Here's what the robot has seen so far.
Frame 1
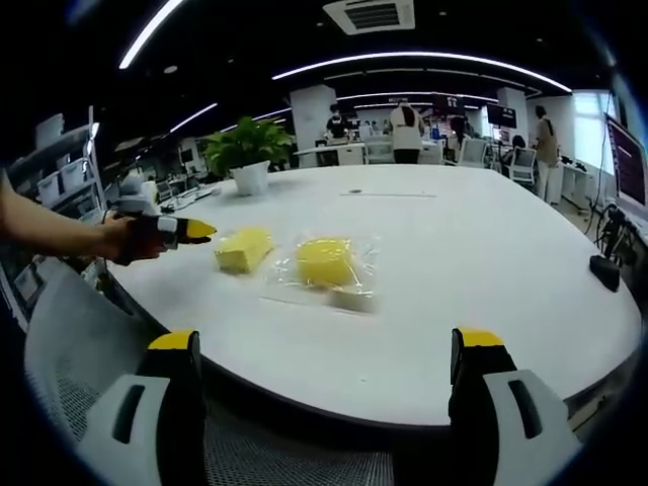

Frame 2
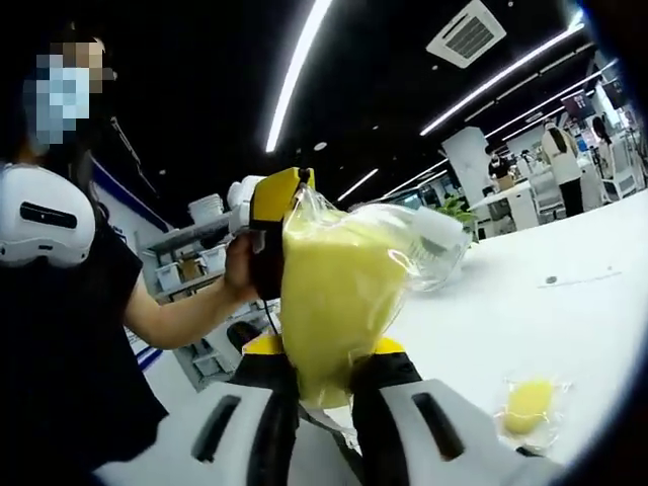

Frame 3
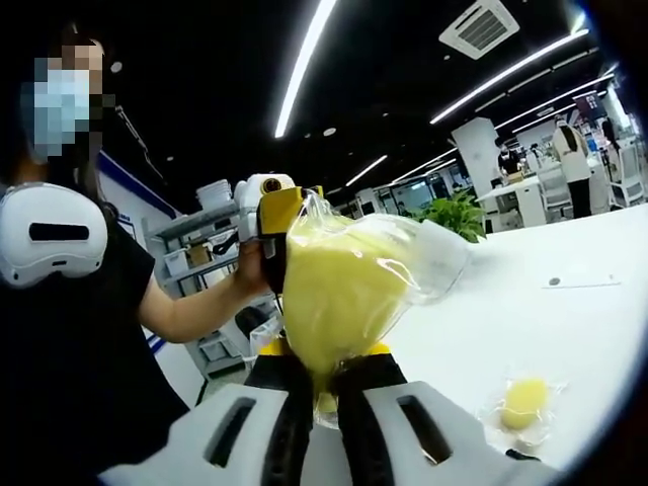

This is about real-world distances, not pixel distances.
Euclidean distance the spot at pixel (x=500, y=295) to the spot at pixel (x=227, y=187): 2644 millimeters
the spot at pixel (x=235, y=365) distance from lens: 2122 millimeters
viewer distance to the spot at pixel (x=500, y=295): 453 millimeters
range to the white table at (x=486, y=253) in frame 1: 279 millimeters
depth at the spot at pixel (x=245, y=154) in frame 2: 3041 millimeters
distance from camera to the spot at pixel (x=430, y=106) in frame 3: 3350 millimeters
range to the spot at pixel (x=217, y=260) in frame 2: 2047 millimeters
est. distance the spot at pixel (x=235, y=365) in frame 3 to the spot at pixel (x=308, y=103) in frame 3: 3629 millimeters
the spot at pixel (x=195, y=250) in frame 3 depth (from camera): 1999 millimeters
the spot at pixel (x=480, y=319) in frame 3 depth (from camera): 419 millimeters
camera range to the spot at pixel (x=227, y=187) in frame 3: 2326 millimeters
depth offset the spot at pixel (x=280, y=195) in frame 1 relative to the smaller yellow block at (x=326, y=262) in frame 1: 476 millimeters
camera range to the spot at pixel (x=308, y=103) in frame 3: 2619 millimeters
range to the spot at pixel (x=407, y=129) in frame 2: 3941 millimeters
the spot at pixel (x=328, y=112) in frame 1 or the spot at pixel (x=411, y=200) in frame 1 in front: The spot at pixel (x=411, y=200) in frame 1
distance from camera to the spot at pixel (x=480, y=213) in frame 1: 413 millimeters
